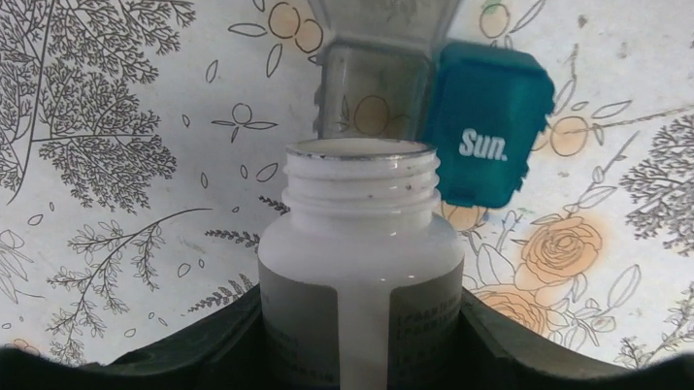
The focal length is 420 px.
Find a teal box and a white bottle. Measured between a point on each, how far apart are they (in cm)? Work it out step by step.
Teal box: pixel (493, 87), depth ≈ 10.1 cm
White bottle: pixel (361, 253), depth ≈ 8.2 cm
Offset in the image plane ≈ 5.1 cm
Depth offset = 10.1 - 8.2 = 1.9 cm
Distance = √(offset in the image plane² + depth offset²) = √(5.1² + 1.9²) = 5.4 cm
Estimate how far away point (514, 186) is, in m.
0.114
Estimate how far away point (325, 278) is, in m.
0.082
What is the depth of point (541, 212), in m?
0.142
